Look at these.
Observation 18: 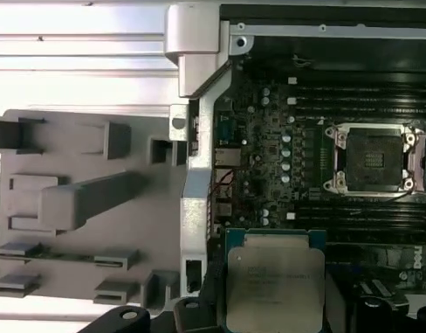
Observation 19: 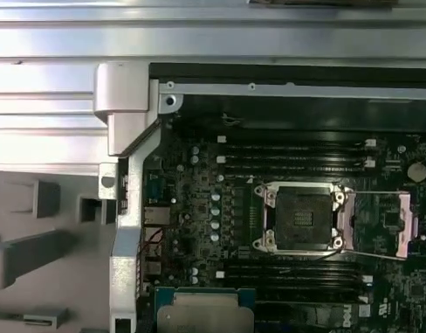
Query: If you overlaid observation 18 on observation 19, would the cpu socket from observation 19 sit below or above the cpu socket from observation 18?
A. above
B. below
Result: B
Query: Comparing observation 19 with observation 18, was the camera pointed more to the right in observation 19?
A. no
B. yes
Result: B
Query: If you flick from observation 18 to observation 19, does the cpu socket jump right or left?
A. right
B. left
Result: B
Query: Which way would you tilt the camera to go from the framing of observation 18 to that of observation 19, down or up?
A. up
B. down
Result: A
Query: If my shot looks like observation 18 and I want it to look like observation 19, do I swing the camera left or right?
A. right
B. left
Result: A
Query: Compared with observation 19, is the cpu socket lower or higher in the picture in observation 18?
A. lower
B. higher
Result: B
